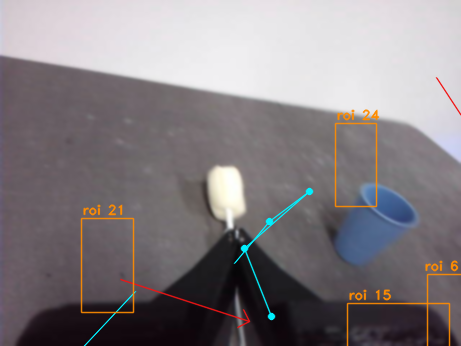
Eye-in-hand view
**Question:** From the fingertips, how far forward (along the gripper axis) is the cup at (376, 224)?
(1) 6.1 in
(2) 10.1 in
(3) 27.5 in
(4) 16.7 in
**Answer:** (2)

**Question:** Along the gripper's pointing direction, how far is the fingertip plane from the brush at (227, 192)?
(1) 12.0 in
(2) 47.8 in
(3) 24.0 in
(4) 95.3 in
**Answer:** (1)

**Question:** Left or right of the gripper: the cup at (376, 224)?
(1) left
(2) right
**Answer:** (2)

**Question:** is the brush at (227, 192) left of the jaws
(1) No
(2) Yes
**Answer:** (2)

